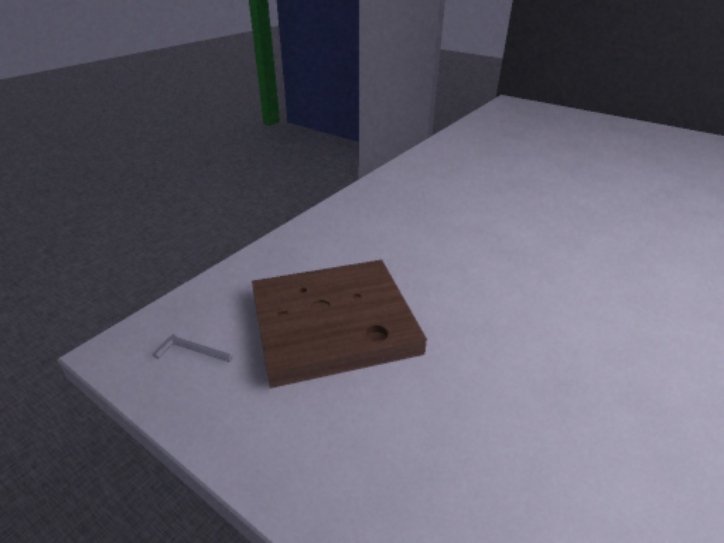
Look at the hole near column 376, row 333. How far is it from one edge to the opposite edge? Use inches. 0.8
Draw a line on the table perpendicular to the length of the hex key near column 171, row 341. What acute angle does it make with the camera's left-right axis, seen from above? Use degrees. 69
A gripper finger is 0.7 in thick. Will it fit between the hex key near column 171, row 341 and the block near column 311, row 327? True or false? True.
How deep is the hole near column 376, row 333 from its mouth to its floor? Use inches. 0.4
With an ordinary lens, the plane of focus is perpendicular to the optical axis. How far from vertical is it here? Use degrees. 37
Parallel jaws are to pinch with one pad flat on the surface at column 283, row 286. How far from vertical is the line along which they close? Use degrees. 0
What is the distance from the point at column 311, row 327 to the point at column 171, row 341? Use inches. 5.4
